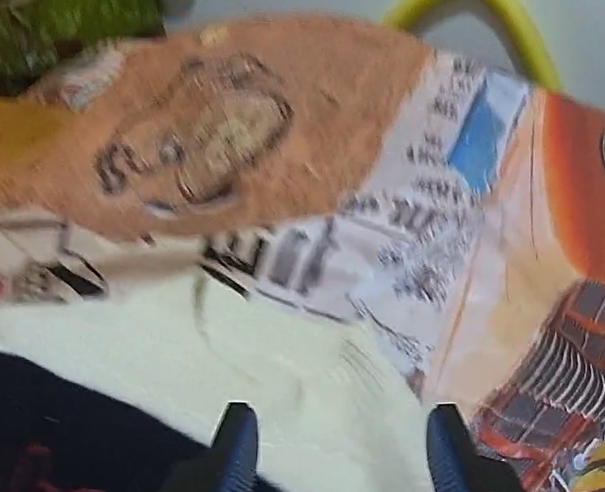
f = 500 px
the spot at pixel (454, 439) z distance from camera:
9.9cm.
the spot at pixel (172, 131) distance to camera:
54.6cm.
the spot at pixel (530, 151) camera distance:
44.3cm.
